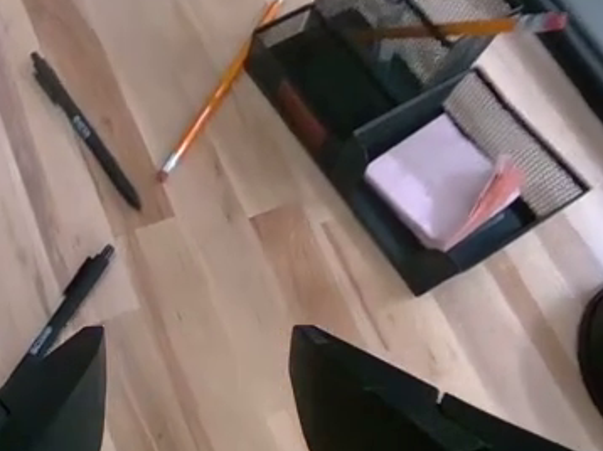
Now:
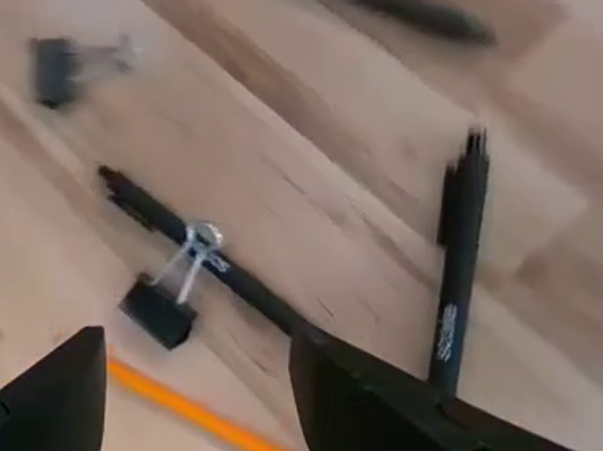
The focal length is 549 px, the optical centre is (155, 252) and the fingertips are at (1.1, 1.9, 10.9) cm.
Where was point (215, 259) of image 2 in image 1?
out of view
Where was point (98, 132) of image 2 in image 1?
out of view
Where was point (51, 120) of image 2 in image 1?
out of view
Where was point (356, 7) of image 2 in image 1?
[92, 157]
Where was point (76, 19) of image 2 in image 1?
out of view
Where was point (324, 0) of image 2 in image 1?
[79, 143]
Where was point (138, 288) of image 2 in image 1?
out of view
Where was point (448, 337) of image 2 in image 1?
[39, 342]
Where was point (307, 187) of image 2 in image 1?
[16, 233]
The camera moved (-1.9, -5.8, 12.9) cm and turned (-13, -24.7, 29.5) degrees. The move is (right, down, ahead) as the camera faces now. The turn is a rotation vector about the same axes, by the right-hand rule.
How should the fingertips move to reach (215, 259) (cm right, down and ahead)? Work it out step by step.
Match in image 1: out of view, so can't triangulate
Depth ≈ 23.4 cm
Right of the camera = (x − centre x) × depth ÷ focal length = (215 − 155) × 23.4 ÷ 549 = 2.6 cm
Down from the camera = (y − centre y) × depth ÷ focal length = (259 − 252) × 23.4 ÷ 549 = 0.3 cm
From the fingertips = (right, down, depth) − fingertips = (2.6, 0.3, 23.4) − (1.1, 1.9, 10.9) = (1.5, -1.6, 12.5) cm
Is that point where the fingertips would close? no
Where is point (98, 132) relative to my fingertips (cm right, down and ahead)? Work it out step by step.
Match in image 1: out of view, so can't triangulate
Depth ≈ 27.0 cm
Right of the camera = (x − centre x) × depth ÷ focal length = (98 − 155) × 27.0 ÷ 549 = -2.8 cm
Down from the camera = (y − centre y) × depth ÷ focal length = (132 − 252) × 27.0 ÷ 549 = -5.9 cm
From the fingertips = (right, down, depth) − fingertips = (-2.8, -5.9, 27.0) − (1.1, 1.9, 10.9) = (-3.9, -7.8, 16.1) cm
Is that point where the fingertips would close? no
